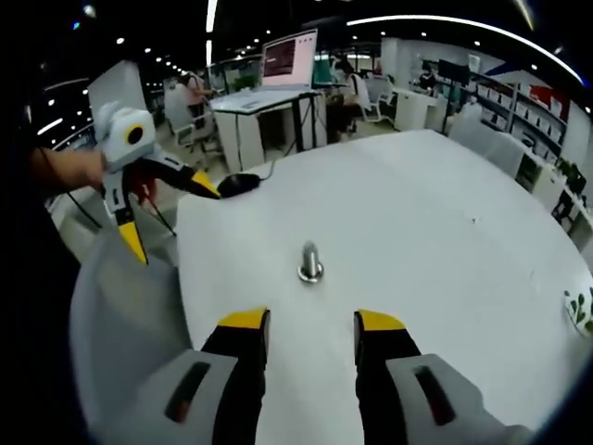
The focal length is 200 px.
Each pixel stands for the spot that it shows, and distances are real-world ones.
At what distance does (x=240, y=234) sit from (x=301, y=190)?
17.1cm

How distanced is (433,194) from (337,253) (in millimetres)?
308

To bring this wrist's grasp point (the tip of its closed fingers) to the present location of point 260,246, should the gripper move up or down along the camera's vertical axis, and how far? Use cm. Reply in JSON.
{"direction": "up", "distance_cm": 2.8}

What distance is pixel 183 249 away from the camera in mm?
339

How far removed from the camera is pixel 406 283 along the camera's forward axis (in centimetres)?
25.9

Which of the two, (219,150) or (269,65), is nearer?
(269,65)

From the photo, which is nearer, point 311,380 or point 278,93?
point 311,380

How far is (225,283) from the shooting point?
0.935ft

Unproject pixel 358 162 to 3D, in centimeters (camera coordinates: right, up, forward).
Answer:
(15.4, 18.2, 52.4)

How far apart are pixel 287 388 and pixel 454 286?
285 mm

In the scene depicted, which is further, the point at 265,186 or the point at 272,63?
the point at 272,63

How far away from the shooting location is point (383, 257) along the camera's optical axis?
29.7 centimetres

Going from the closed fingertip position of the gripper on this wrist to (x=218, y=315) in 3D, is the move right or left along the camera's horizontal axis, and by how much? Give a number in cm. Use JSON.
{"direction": "left", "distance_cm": 12.8}

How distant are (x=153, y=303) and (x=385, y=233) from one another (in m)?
0.41

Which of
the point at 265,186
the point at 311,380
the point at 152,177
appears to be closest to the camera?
the point at 311,380

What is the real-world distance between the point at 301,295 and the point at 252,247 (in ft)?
0.41

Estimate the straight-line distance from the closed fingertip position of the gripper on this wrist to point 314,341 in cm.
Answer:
12.2

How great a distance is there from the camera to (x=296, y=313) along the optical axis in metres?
0.24

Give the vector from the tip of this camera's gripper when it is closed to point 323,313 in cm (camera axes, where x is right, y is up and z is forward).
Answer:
(2.3, -5.4, 11.6)

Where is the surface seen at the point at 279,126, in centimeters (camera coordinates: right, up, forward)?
(-28.5, 116.9, 207.6)

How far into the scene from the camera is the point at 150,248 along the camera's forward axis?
0.62m

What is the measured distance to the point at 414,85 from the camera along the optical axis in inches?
104.83

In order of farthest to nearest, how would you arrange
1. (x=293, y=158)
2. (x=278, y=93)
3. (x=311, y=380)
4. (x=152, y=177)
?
(x=278, y=93) > (x=293, y=158) > (x=152, y=177) > (x=311, y=380)

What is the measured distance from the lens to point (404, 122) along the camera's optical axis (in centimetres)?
266.2

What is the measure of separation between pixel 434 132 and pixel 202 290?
1170mm

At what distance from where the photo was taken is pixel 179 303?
10.56 inches

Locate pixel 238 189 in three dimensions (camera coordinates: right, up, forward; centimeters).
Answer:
(-15.6, 8.9, 44.7)
